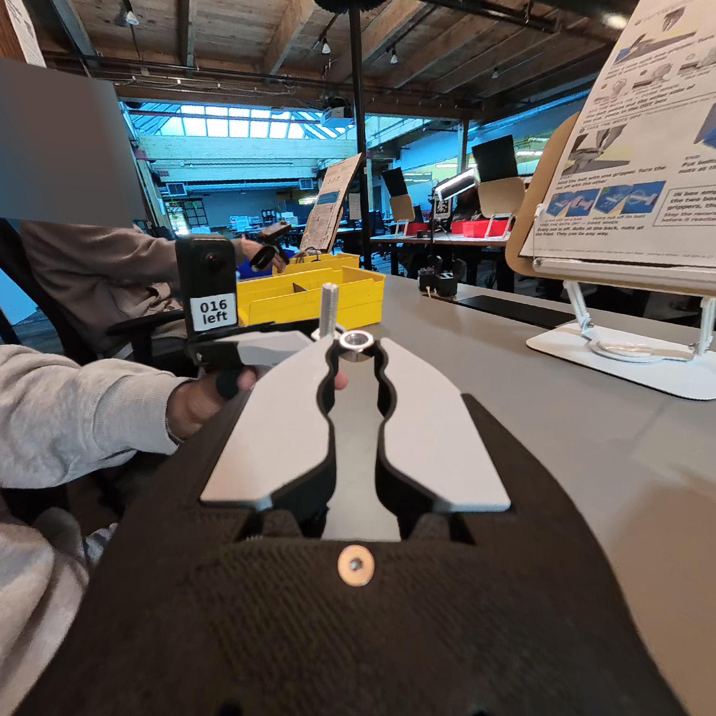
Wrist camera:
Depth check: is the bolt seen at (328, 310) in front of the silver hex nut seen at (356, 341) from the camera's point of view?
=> no
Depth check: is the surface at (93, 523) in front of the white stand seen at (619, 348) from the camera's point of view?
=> no
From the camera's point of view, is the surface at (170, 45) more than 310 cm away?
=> yes
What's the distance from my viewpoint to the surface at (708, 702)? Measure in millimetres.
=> Its depth is about 143 mm.
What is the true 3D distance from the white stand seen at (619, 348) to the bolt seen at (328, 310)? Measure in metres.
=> About 0.493 m, straight-line.
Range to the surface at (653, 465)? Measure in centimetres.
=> Around 26.8 cm.
